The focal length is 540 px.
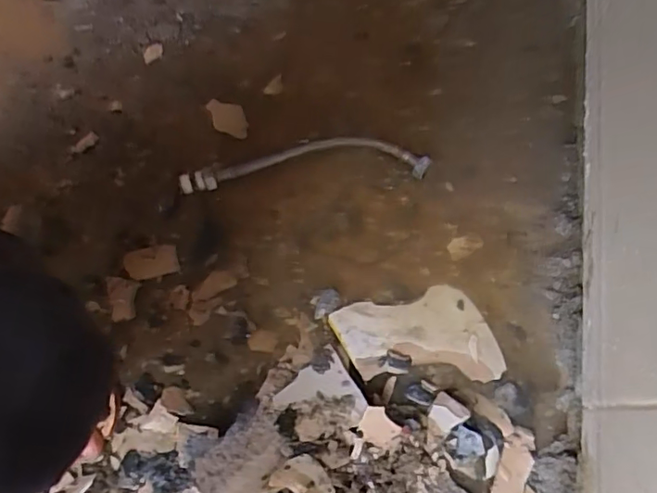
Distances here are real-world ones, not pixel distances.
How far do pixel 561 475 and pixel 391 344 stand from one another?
173 mm

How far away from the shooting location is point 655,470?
0.952ft

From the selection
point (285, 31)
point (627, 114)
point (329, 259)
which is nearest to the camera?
point (627, 114)

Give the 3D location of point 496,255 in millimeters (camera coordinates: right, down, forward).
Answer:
(160, 8, 505)

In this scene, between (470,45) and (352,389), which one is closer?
(352,389)

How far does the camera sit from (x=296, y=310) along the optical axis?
1.632 ft

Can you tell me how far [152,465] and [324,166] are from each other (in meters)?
0.309

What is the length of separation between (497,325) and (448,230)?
0.100m

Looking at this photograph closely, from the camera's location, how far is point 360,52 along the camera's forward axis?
55.7 centimetres

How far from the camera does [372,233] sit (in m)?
0.518

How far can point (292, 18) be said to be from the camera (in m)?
0.581

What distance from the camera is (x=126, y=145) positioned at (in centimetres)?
53.2

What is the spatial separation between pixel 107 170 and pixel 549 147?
0.434m

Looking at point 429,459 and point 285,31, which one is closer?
point 429,459

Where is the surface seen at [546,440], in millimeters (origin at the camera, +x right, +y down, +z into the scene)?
(184, 164, 447)

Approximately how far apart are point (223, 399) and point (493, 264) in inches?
10.90

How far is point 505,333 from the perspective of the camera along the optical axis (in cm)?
48.8

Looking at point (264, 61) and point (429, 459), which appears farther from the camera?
point (264, 61)

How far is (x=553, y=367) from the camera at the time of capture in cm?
46.5

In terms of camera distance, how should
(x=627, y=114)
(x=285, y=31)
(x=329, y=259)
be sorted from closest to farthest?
(x=627, y=114) → (x=329, y=259) → (x=285, y=31)

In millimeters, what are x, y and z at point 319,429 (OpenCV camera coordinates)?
(-7, 149, 437)

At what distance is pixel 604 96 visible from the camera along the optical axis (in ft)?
1.451

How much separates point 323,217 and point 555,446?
0.287 meters
